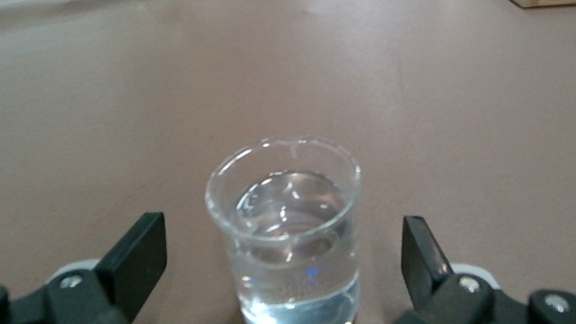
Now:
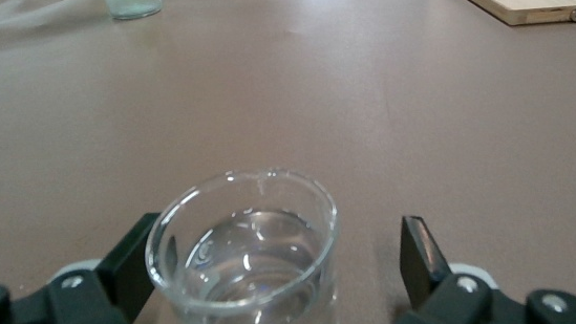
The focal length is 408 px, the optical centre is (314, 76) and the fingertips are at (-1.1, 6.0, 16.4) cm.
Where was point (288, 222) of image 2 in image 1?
[319, 183]
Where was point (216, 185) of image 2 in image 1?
[256, 149]
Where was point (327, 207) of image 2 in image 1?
[352, 169]
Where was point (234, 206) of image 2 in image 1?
[272, 167]
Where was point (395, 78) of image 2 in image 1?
[409, 57]
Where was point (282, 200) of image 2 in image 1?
[313, 164]
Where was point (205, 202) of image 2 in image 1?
[249, 163]
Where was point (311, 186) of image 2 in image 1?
[337, 151]
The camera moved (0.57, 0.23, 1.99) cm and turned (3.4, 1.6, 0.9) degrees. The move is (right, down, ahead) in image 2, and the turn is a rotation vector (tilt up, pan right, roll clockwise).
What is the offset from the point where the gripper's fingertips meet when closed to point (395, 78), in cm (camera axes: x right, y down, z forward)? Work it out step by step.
Same point in image 1: (409, 57)
Lens distortion: small
Without the rotation = (409, 57) rotated by (-3.4, -1.6, -0.9) degrees = (397, 80)
Shift in x = 397 − 395 = 2 px, too small to triangulate
Depth by eye ≈ 31.9 cm
Right of the camera = (x − centre x) × depth ÷ focal length = (395 − 314) × 31.9 ÷ 408 = 6.3 cm
Down from the camera = (y − centre y) × depth ÷ focal length = (78 − 76) × 31.9 ÷ 408 = 0.2 cm
From the fingertips = (right, down, depth) − fingertips = (6.3, 0.2, 31.9) − (-1.1, 6.0, 16.4) = (7.4, -5.8, 15.5) cm
Would the fingertips close on that exact spot? no
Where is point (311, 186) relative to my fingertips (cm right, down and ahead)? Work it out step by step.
Same point in image 1: (337, 151)
Lens distortion: small, but the parallax is too slight for a reliable depth
Depth by eye ≈ 19.2 cm
Right of the camera = (x − centre x) × depth ÷ focal length = (311 − 314) × 19.2 ÷ 408 = -0.1 cm
Down from the camera = (y − centre y) × depth ÷ focal length = (186 − 76) × 19.2 ÷ 408 = 5.2 cm
From the fingertips = (right, down, depth) − fingertips = (-0.1, 5.2, 19.2) − (-1.1, 6.0, 16.4) = (1.0, -0.8, 2.8) cm
Would the fingertips close on that exact spot? no
